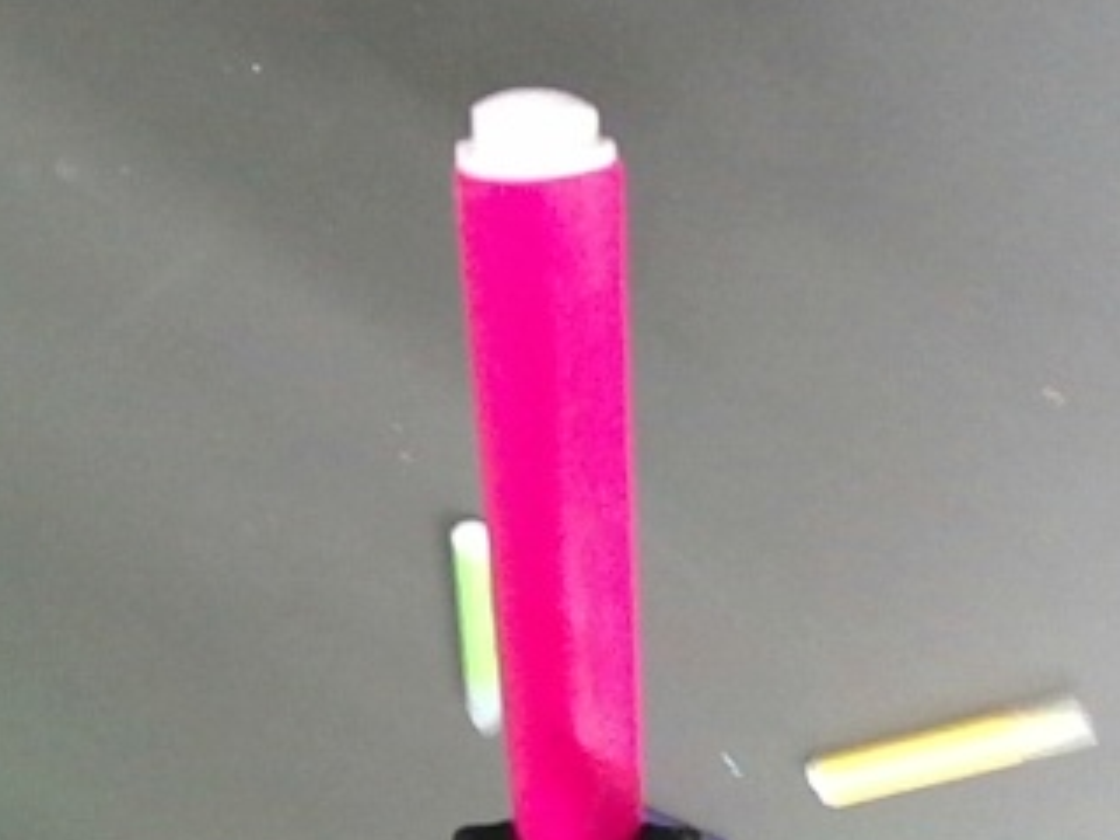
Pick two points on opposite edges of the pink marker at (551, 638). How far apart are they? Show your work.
Actual size ≈ 1.4 cm
Edges: (499, 643), (635, 632)
Apparent size = √((635 − 499)² + (643 − 632)²) = 136 px
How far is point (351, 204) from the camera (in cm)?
39.3
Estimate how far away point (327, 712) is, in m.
0.594
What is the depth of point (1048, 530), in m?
0.503
